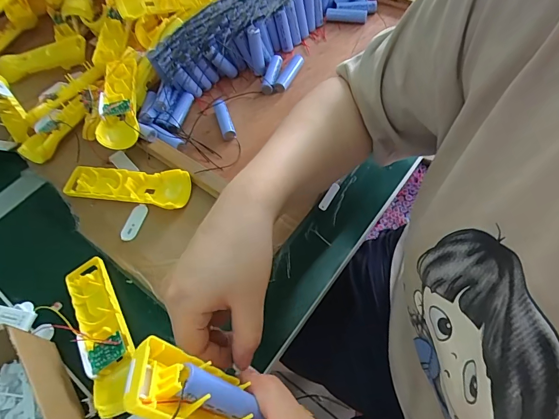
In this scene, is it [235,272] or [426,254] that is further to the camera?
[426,254]

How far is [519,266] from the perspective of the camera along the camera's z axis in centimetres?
20.8

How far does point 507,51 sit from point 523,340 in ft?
0.545

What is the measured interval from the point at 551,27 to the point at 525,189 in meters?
0.086

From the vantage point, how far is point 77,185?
1.553 ft

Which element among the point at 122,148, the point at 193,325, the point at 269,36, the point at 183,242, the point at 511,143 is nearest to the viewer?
the point at 511,143

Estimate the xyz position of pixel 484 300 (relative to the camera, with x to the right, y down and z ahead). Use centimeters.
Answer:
(13.3, 5.9, 23.8)

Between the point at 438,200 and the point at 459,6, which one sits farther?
the point at 438,200

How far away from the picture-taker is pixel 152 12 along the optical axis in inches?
23.75

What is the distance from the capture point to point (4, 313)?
15.47 inches

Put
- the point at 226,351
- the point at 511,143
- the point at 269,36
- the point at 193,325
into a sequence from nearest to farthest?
the point at 511,143, the point at 193,325, the point at 226,351, the point at 269,36

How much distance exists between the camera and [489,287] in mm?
234

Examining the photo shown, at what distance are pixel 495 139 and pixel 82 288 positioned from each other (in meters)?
0.412

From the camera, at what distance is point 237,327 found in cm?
25.2

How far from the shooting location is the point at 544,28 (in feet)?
0.647

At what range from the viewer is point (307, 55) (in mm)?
575

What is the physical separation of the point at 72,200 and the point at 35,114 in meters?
0.164

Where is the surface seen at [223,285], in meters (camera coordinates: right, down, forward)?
(-0.038, 0.051, 0.246)

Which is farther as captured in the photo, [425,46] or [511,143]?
[425,46]

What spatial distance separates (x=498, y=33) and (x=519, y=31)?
13mm

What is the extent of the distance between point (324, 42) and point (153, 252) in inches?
16.37

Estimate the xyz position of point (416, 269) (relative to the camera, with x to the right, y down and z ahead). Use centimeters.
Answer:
(11.3, 4.9, 30.0)

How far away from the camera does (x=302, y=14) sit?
0.572 metres
